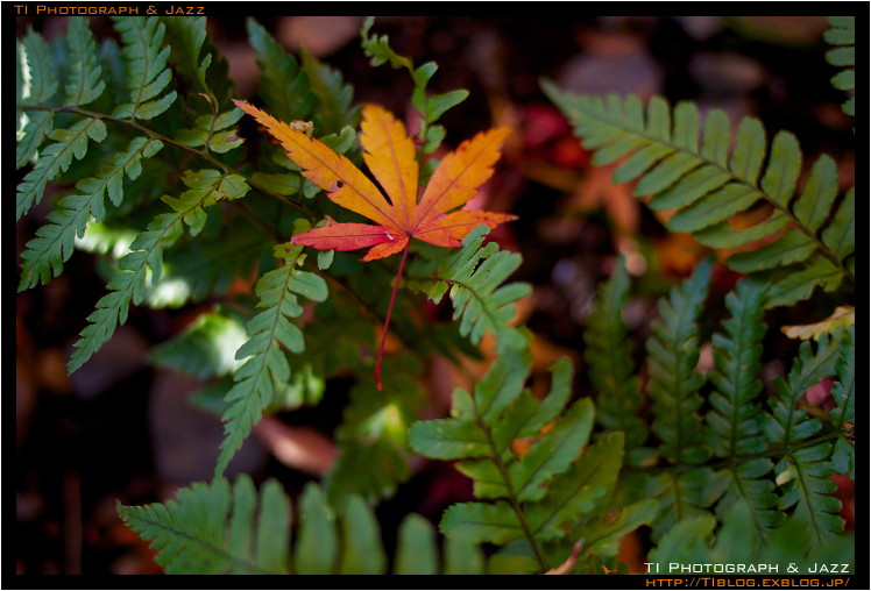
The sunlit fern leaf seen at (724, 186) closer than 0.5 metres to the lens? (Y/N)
Y.

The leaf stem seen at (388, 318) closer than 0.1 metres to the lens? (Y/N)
N.

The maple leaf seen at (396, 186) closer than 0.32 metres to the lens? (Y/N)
Y.

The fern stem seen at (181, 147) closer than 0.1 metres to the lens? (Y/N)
N.

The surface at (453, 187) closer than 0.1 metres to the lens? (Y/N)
N.

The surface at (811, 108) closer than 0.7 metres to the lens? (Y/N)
Y.

